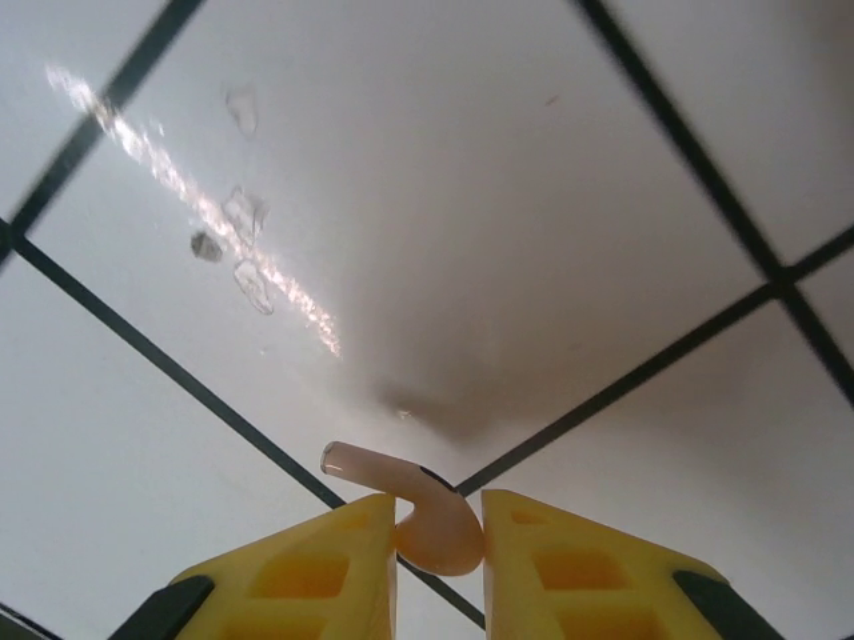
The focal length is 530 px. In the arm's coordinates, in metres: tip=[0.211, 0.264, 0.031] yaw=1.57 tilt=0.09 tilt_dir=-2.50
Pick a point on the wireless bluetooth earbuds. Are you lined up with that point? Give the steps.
Wireless bluetooth earbuds: at (427, 534)
Spot straight below the gripper: (438, 511)
Error right in the image ≈ -0.002 m
Error up in the image ≈ -0.004 m
Image right, in the arm's axes = (cos(yaw), sin(yaw)) = (cos(1.57), sin(1.57)) = (0.001, 1.000)
Image up, in the arm's axes = (-sin(yaw), cos(yaw)) = (-1.000, 0.001)
Move = error right * image right + error up * image up = -0.002 * (0.001, 1.000) + (-0.004) * (-1.000, 0.001) = (0.004, -0.002) m
Target = tip + move = (0.211, 0.264) + (0.004, -0.002) = (0.215, 0.262) m
Distance to move = sqrt(0.004^2 + (-0.002)^2) = 0.004 m
Lined up (within 0.02 m)? 0.004 < 0.02, so yes
